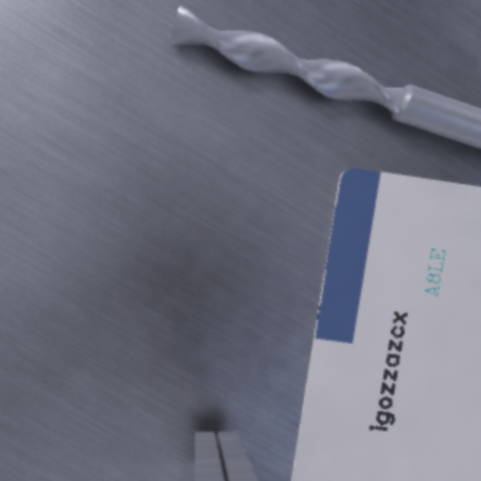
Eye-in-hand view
For the fingertips, which is closer: the drill bit or the card?
=> card
If I want the fingers aimed exactly at pixel 79,271, how do I shift them without going forward (inches)? Roughly is fine.
=> left 1, then up 2
So is pixel 171,423 left of the fingers, or right of them?
=> left
